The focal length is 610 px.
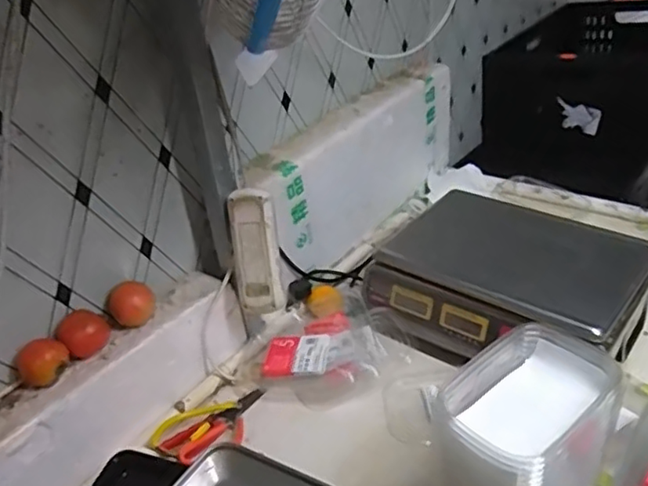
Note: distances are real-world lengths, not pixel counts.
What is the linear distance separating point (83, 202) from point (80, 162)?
0.145ft

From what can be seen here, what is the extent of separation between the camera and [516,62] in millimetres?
1340

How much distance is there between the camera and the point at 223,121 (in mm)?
717

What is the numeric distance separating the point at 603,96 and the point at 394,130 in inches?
21.78

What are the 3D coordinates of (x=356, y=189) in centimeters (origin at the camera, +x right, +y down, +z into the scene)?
(5.4, -8.7, 99.0)

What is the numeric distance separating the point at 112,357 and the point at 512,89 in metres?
1.056

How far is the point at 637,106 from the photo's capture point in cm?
125.3

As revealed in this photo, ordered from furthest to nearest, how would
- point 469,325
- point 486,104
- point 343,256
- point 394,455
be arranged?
point 486,104, point 343,256, point 469,325, point 394,455

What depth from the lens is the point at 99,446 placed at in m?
0.678

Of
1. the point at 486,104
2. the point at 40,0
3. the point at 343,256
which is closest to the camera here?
the point at 40,0

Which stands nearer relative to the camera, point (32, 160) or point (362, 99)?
point (32, 160)

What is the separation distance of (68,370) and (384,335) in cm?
37.9

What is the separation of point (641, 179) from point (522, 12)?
1.743ft

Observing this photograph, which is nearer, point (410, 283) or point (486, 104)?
point (410, 283)

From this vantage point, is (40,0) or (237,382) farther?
(237,382)

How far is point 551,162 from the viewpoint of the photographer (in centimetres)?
137.0

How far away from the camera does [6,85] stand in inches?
22.52

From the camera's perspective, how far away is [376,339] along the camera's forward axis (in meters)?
0.796

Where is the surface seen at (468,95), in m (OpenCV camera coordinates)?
(0.326, -0.332, 1.361)

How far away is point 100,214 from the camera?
27.36 inches

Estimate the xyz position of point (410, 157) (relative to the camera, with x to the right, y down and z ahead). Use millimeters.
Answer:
(157, -155, 1107)

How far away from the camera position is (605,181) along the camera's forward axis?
4.311ft

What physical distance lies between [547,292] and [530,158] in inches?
25.43
